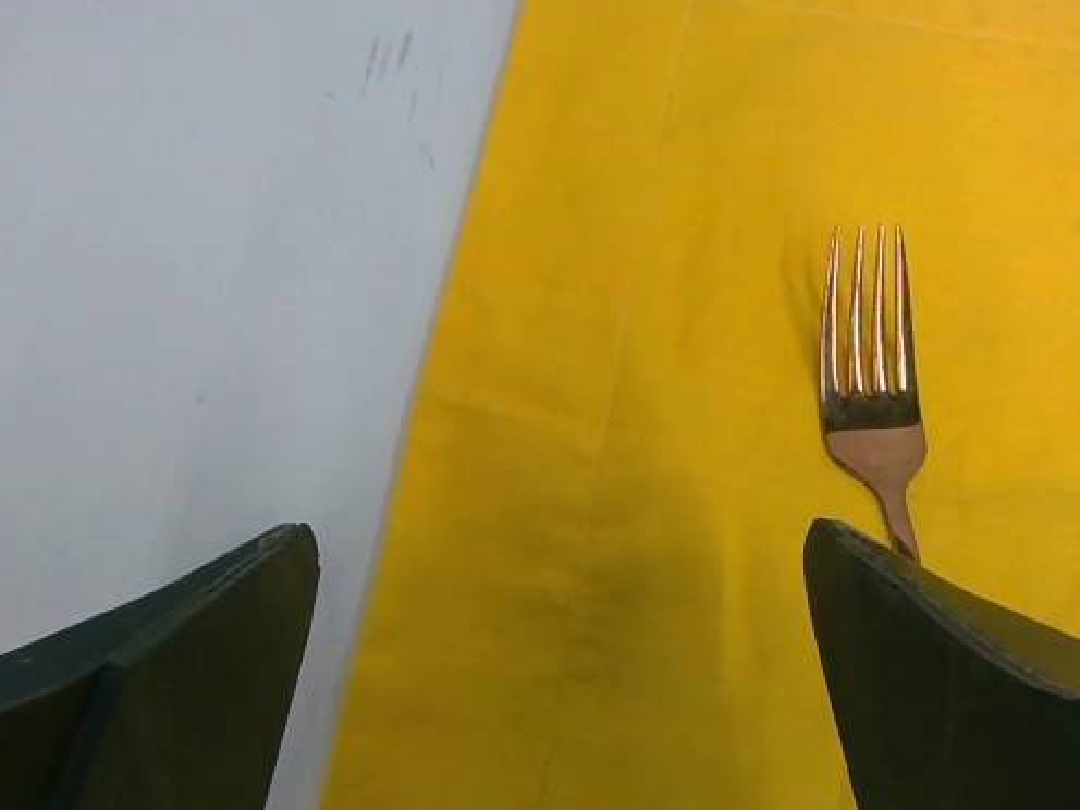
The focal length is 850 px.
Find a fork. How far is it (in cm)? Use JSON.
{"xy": [872, 414], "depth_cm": 19.6}
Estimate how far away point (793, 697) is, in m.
0.17
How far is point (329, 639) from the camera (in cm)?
17.6
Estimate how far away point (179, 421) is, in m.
0.20
